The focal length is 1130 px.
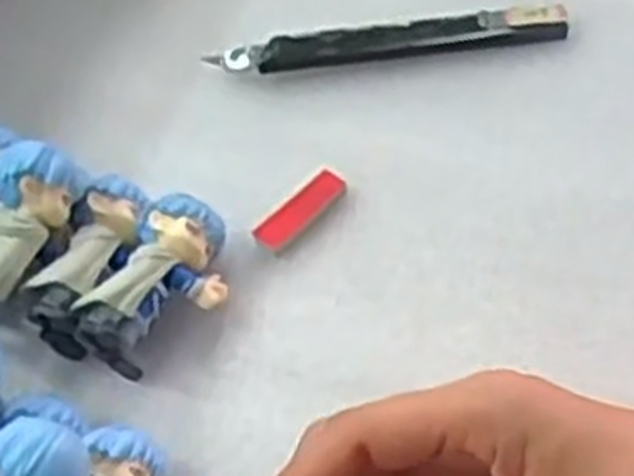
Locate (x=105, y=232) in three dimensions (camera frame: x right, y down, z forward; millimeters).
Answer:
(-68, -1, 406)

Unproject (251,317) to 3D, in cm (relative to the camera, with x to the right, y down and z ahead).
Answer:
(-2.1, 2.8, 40.5)

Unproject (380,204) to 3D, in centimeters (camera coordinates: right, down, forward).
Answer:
(2.4, -1.2, 42.3)

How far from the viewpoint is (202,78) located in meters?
0.476

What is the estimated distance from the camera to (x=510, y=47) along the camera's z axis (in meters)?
0.456

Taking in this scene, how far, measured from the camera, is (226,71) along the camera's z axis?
47.3 cm

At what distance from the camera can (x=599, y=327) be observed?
0.376 meters

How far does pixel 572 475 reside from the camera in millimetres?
284

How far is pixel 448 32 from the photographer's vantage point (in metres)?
0.459

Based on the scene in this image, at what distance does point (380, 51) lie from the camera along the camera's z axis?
18.15 inches

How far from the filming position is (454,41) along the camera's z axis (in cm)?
45.9

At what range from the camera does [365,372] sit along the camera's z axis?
0.381 m
